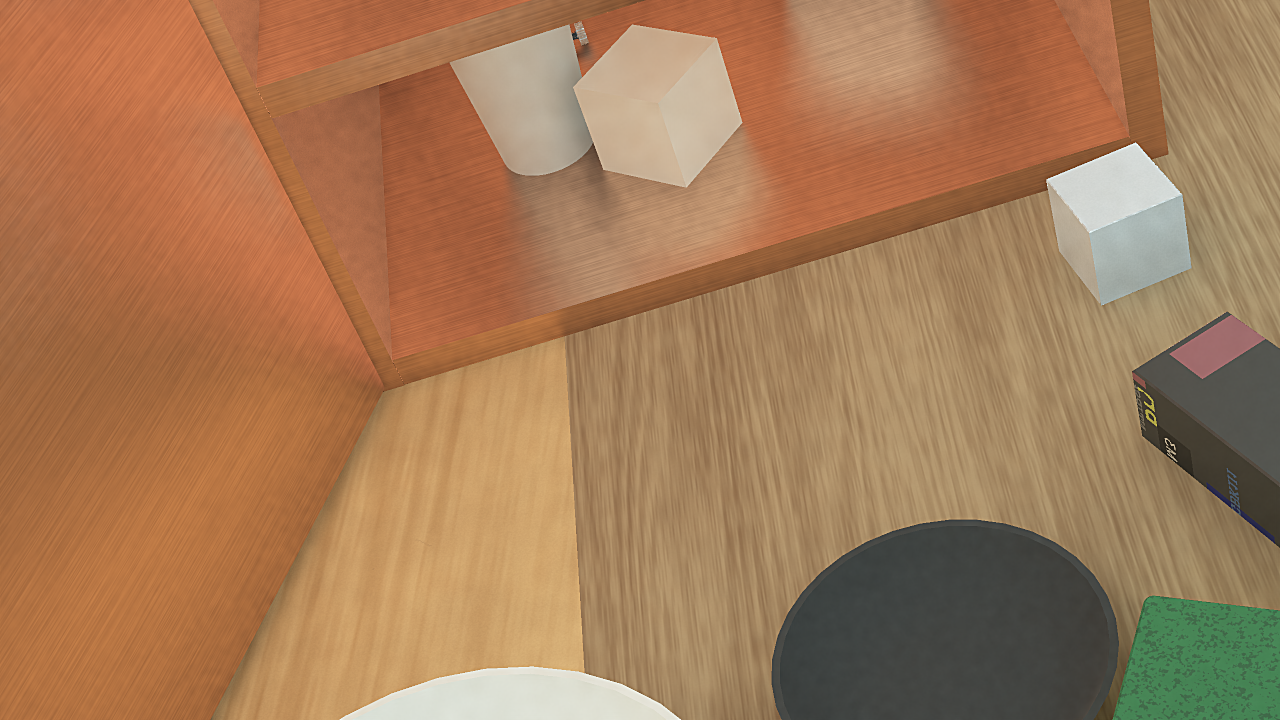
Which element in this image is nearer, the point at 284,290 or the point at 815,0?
the point at 284,290

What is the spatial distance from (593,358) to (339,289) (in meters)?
0.116

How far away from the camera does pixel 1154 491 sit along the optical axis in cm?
74.7

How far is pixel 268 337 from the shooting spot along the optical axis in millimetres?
825

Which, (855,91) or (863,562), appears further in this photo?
(855,91)

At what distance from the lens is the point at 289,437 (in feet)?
2.757

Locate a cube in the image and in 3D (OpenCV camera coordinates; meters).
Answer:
(659, 104), at (0.009, -0.115, 0.904)

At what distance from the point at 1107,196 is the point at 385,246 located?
348 millimetres

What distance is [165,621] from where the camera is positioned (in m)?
0.765

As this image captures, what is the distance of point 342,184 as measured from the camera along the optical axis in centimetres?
91.0

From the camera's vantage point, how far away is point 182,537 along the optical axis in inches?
30.47

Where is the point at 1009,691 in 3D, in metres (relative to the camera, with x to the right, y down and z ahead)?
(0.128, 0.115, 0.696)

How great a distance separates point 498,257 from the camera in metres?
0.936

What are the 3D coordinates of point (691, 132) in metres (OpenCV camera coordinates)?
(0.024, -0.105, 0.928)

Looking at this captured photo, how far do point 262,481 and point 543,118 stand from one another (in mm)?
235

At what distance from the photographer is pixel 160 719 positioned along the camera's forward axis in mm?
763

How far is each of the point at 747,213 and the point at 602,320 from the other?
0.082 m

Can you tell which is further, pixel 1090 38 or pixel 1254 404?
pixel 1090 38
